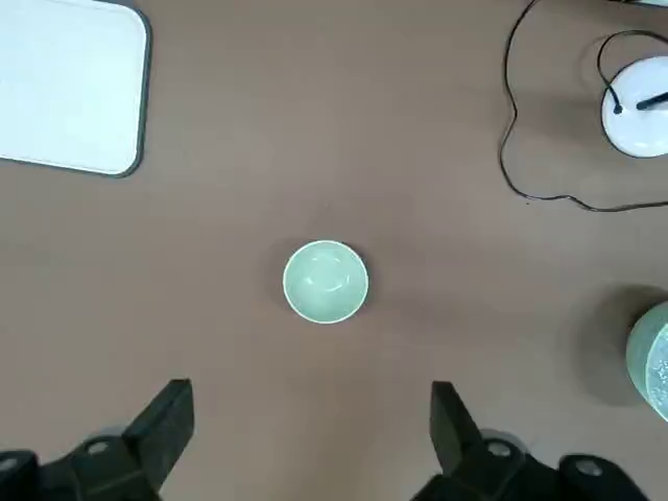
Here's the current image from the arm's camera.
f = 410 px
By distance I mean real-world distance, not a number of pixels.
distance from the spot at pixel <571, 94> to the spot at pixel <37, 325> is roughly 89.6 centimetres
Between the spot at pixel <56, 483> and the spot at pixel <571, 94>, the greater distance from the camera belongs to the spot at pixel <571, 94>.
Relative to the camera, the spot at pixel <451, 102> sits at a depth of 59.1 centimetres.
The vector from the spot at pixel <120, 366> to the spot at pixel <451, 102> has a length of 66.0 centimetres.
The depth of the spot at pixel <342, 57> is 58.4 centimetres.
